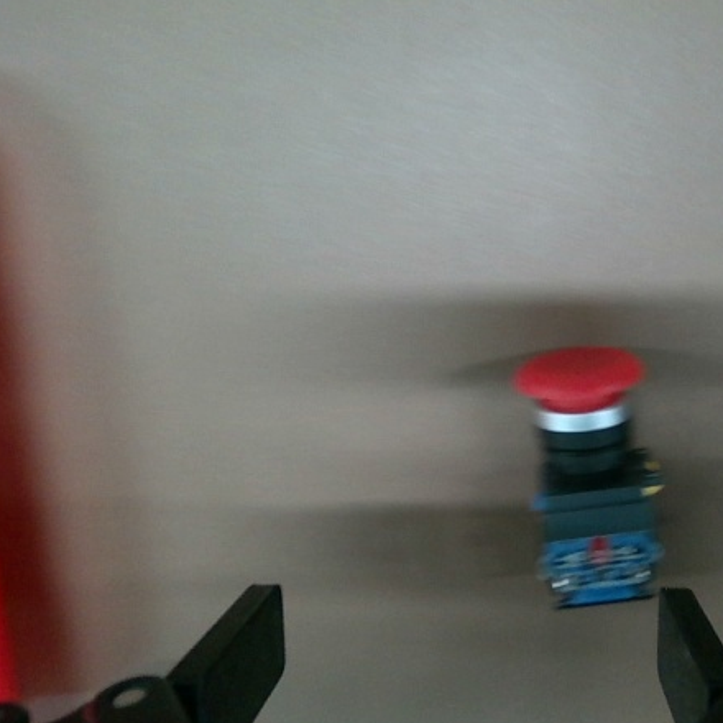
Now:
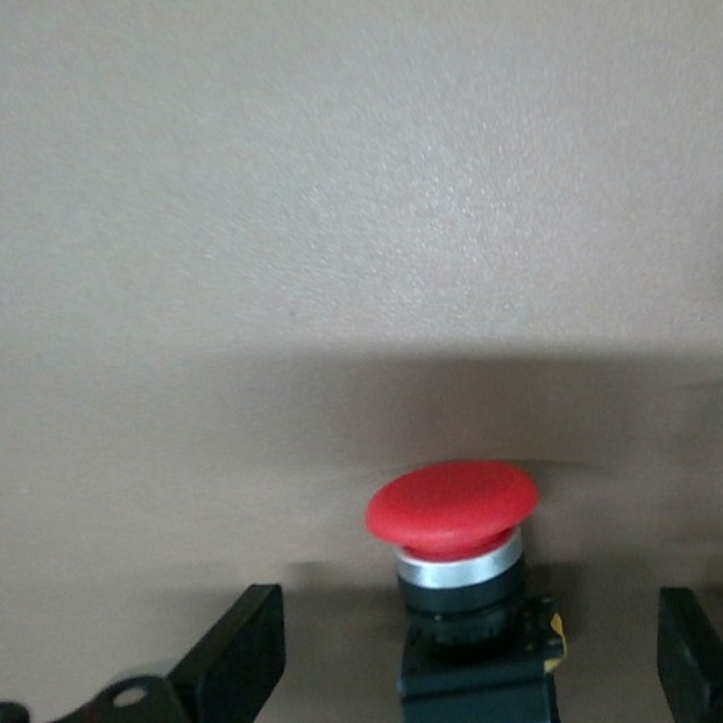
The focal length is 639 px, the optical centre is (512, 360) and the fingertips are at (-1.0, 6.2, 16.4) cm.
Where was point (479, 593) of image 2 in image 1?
[601, 436]
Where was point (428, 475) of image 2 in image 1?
[554, 356]
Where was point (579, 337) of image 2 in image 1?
[670, 253]
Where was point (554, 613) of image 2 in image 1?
[649, 460]
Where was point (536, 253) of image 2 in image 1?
[637, 186]
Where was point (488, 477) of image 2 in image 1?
[606, 354]
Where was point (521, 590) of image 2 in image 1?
[626, 442]
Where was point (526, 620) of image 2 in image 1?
[630, 462]
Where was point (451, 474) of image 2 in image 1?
[576, 353]
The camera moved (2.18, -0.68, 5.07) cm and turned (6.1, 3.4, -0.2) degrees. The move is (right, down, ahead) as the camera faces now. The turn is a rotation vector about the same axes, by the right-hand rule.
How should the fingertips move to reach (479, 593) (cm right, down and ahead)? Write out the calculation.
Match in image 1: (601, 436)
Lens distortion: small
With the camera's turn undone = (601, 436) rotated by (-6.1, -3.4, 0.2) degrees = (563, 506)
Disparity in y = 506 − 593 = -87 px
Pixels from centre = 506 − 360 = 146 px
Depth = (focal length × move down − pixels from centre × move ahead) / disparity = (639 × (-0.68) − 146 × 5.07) / (-87) = (-434.52 − 740.22) / (-87) = -1174.74 / (-87) = 13.5 cm
Right of the camera = (x − centre x) × depth / focal length = (479 − 512) × 13.5 / 639 = -0.7 cm
Down from the camera = (y − centre y) × depth / focal length = (593 − 360) × 13.5 / 639 = 4.9 cm
From the fingertips = (right, down, depth) − fingertips = (-0.7, 4.9, 13.5) − (-1.0, 6.2, 16.4) = (0.3, -1.3, -2.9) cm
Would closing now pinch that exact spot? maybe
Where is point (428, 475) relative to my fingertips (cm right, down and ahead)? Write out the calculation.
Match in image 1: (554, 356)
Lens distortion: small
With the camera's turn undone = (554, 356) rotated by (-6.1, -3.4, 0.2) degrees = (516, 424)
Disparity in x = 516 − 428 = 88 px
Pixels from centre = 516 − 512 = 4 px
Depth = (focal length × move right − pixels from centre × move ahead) / disparity = (639 × 2.18 − 4 × 5.07) / 88 = (1393.02 − 20.28) / 88 = 1372.74 / 88 = 15.6 cm
Right of the camera = (x − centre x) × depth / focal length = (428 − 512) × 15.6 / 639 = -2.1 cm
Down from the camera = (y − centre y) × depth / focal length = (475 − 360) × 15.6 / 639 = 2.8 cm
From the fingertips = (right, down, depth) − fingertips = (-2.1, 2.8, 15.6) − (-1.0, 6.2, 16.4) = (-1.1, -3.4, -0.8) cm
Would closing now pinch that exact spot? no
